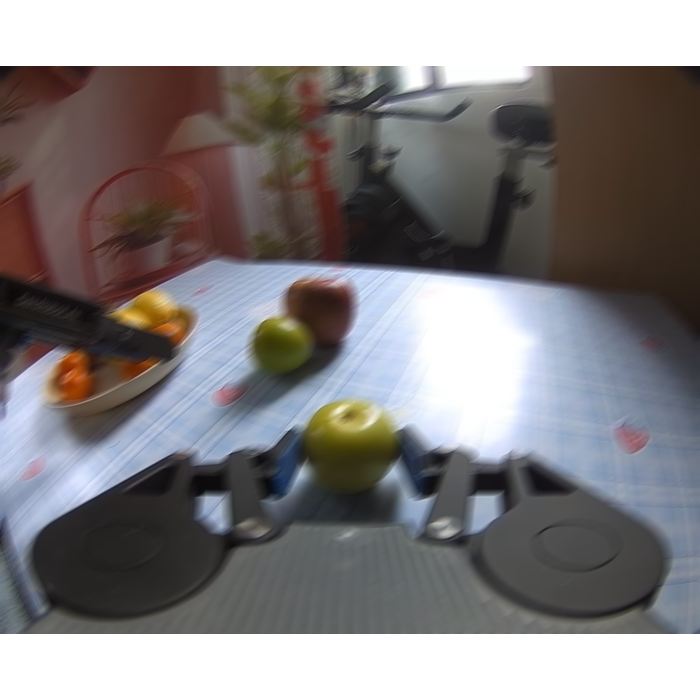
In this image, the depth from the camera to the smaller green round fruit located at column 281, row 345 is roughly 9.7 inches.
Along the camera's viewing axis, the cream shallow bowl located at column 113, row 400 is 8.9 inches out.
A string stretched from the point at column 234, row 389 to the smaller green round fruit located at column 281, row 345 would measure 2.1 inches.
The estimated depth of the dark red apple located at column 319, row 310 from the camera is 10.5 inches.
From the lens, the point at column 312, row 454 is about 4.9 inches away.
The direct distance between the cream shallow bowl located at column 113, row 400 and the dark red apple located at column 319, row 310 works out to 7.7 inches.
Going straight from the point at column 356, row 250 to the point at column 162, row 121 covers 35.4 inches.
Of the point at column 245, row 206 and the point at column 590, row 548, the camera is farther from the point at column 245, row 206.
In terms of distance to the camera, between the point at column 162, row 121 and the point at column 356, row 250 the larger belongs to the point at column 356, row 250.
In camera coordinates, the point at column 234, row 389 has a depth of 10.0 inches.
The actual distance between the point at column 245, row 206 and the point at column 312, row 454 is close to 40.9 inches.
